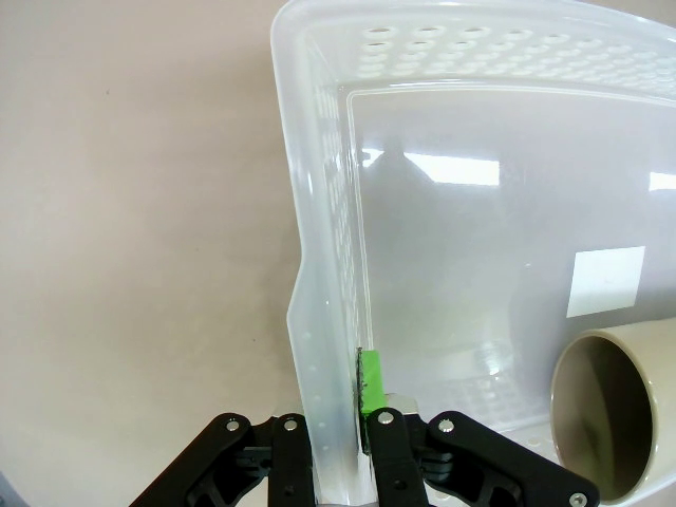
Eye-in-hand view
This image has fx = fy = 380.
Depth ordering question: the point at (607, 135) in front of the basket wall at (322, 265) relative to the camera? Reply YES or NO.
NO
